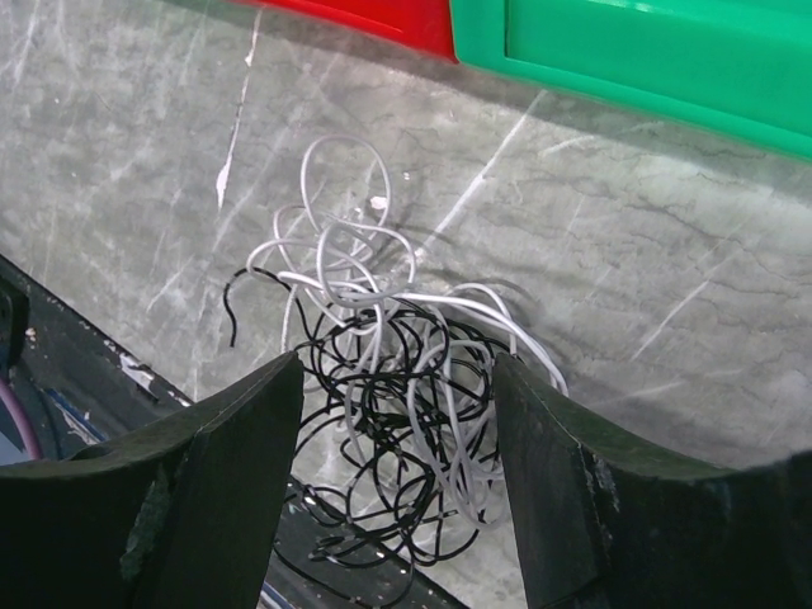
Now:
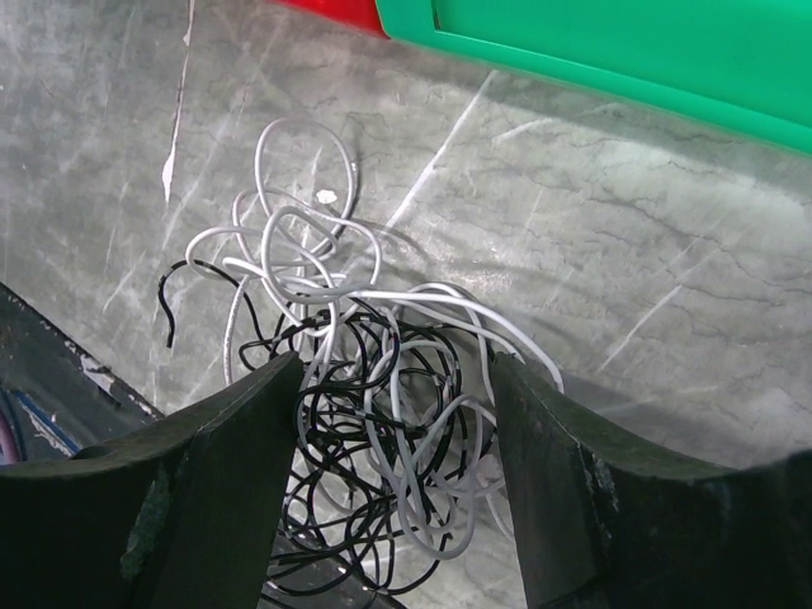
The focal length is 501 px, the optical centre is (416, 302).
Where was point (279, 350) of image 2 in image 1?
[326, 348]
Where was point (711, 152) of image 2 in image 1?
[734, 166]
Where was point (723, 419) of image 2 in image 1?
[746, 399]
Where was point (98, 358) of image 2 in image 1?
[138, 356]
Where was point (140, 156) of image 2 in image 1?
[194, 165]
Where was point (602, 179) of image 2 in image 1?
[637, 188]
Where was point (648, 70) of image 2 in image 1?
[691, 94]
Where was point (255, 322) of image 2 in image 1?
[304, 322]
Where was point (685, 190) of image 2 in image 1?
[712, 198]
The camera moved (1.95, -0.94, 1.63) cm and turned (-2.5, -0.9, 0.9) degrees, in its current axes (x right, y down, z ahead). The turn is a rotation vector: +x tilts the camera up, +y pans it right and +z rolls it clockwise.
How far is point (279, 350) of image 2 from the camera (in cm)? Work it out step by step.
In image 1: (326, 348)
Lens distortion: small
Without the rotation = (326, 348) rotated by (2.5, 0.9, -0.9) degrees = (335, 327)
Parallax in x = 335 - 279 = 56 px
Pixels from centre = 335 - 416 = -81 px
Depth = (focal length × move right - pixels from centre × move ahead) / parallax = (501 × 1.95 - (-81) × 1.63) / 56 = (976.95 - (-132.03)) / 56 = 1108.98 / 56 = 19.8 cm
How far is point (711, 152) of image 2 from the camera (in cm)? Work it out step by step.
In image 1: (734, 166)
Lens distortion: small
Without the rotation = (734, 166) rotated by (2.5, 0.9, -0.9) degrees = (747, 136)
Parallax in x = 747 - 711 = 36 px
Pixels from centre = 747 - 416 = 331 px
Depth = (focal length × move right - pixels from centre × move ahead) / parallax = (501 × 1.95 - 331 × 1.63) / 36 = (976.95 - 539.53) / 36 = 437.42 / 36 = 12.2 cm
